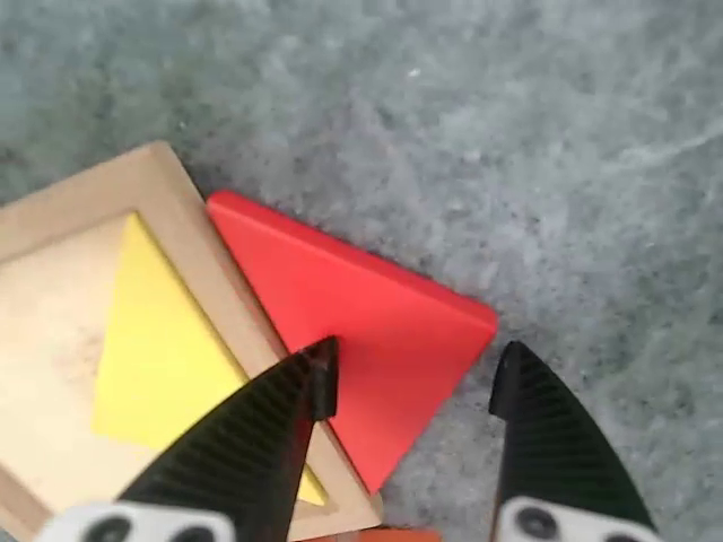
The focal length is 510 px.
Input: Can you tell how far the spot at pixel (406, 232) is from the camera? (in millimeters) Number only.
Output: 111
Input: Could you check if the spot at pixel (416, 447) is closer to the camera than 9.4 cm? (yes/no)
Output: No
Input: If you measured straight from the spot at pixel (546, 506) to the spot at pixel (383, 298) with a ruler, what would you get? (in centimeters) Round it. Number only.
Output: 6
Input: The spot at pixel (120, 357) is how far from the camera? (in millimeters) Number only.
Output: 137
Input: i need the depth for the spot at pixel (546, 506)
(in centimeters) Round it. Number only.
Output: 8
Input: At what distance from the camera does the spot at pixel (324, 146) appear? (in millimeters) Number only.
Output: 103
